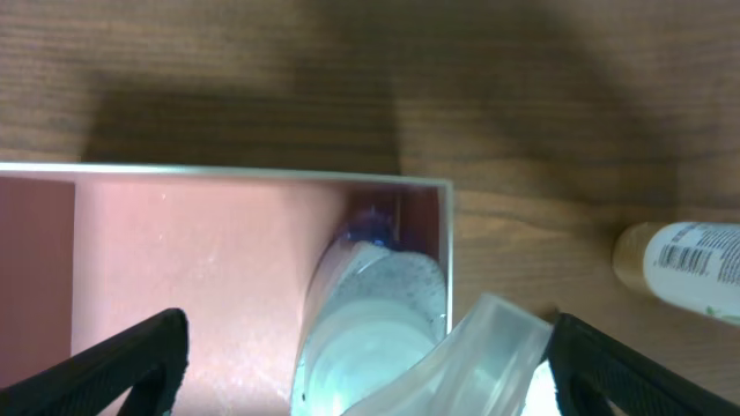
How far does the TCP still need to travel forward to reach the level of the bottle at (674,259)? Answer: Approximately 10.0 cm.
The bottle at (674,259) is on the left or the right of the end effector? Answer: Should be right.
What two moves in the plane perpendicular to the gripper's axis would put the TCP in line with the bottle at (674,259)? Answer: You'd move 16.5 cm to the right and 3.8 cm down.
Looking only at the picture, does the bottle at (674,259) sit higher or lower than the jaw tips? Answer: In the picture, the bottle at (674,259) appears higher than the jaw tips.
